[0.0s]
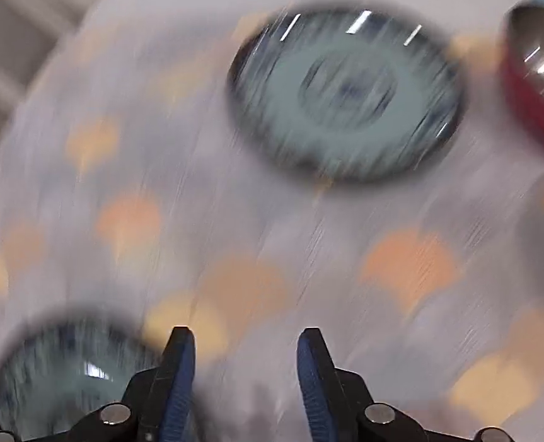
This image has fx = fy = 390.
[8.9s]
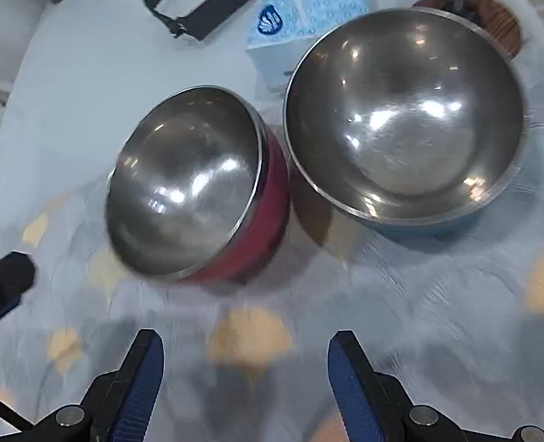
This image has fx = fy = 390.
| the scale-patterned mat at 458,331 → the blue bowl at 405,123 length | 114 millimetres |
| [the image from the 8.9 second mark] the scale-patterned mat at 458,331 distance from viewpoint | 178 millimetres |
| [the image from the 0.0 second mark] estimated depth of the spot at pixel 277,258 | 242 millimetres |
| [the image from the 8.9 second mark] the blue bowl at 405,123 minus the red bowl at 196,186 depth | -59 millimetres |
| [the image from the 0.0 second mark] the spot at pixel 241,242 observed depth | 250 millimetres |
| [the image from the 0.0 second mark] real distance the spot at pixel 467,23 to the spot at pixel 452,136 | 159 millimetres |
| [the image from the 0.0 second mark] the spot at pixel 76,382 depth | 213 millimetres |
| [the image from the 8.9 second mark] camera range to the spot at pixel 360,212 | 161 millimetres |
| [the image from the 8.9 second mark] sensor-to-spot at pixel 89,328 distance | 294 millimetres |
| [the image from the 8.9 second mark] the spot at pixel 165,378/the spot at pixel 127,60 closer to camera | the spot at pixel 165,378 |
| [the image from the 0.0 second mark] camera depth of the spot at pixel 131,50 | 349 millimetres |
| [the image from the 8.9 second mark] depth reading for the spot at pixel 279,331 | 223 millimetres |
